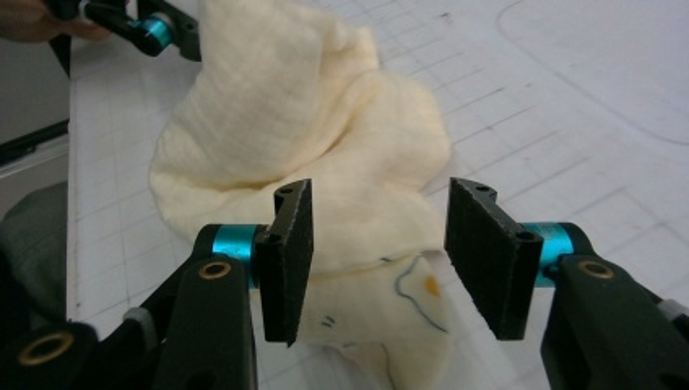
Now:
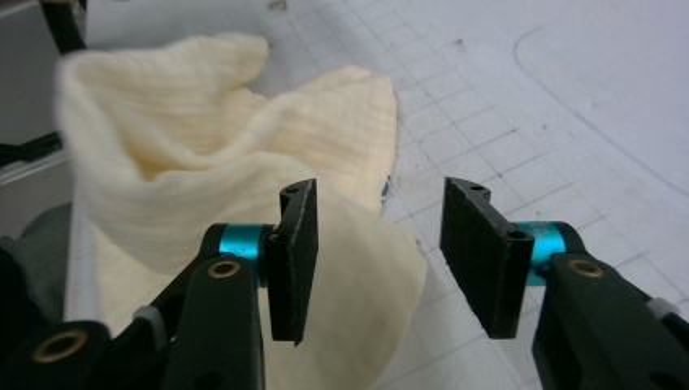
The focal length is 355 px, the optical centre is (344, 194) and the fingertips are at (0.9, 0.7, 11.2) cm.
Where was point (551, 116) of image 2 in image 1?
[534, 76]
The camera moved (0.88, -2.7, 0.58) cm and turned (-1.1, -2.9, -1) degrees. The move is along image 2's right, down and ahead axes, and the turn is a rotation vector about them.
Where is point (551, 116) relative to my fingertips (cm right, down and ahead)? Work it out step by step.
Match in image 1: (534, 76)
Lens distortion: small
With the camera's turn undone = (534, 76) rotated by (1.1, 2.9, 1) degrees = (561, 68)
Shift in y = 68 - 116 = -48 px
Pixels from centre = 68 - 194 = -126 px
Depth = (focal length × move down - pixels from centre × move ahead) / shift = (355 × (-2.7) - (-126) × 0.58) / (-48) = (-958.5 - (-73.08)) / (-48) = -885.42 / (-48) = 18.4 cm
Right of the camera = (x - centre x) × depth / focal length = (551 - 344) × 18.4 / 355 = 10.7 cm
Down from the camera = (y - centre y) × depth / focal length = (116 - 194) × 18.4 / 355 = -4.0 cm
Offset = (right, down, depth) - fingertips = (10.7, -4.0, 18.4) - (0.9, 0.7, 11.2) = (9.8, -4.7, 7.2) cm
Between the fingers? no
